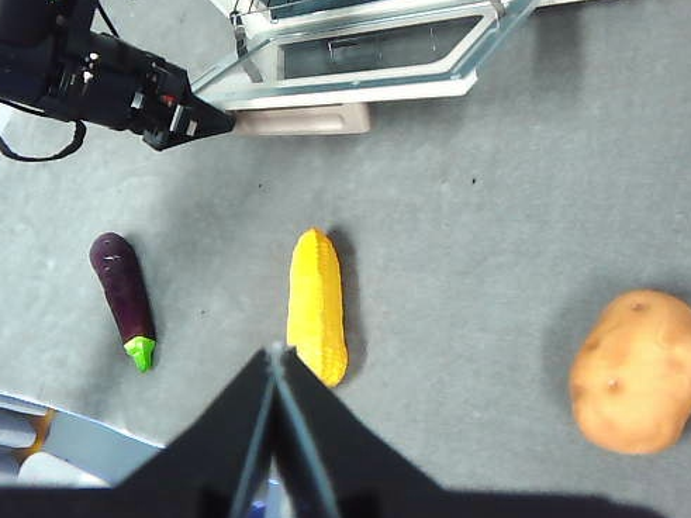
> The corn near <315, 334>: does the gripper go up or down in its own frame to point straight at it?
Down.
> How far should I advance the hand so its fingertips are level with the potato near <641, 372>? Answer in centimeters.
17.1cm.
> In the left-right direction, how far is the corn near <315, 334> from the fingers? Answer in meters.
Right 0.027m.
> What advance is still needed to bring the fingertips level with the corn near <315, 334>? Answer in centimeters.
30.4cm.
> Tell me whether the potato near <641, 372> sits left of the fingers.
Nope.
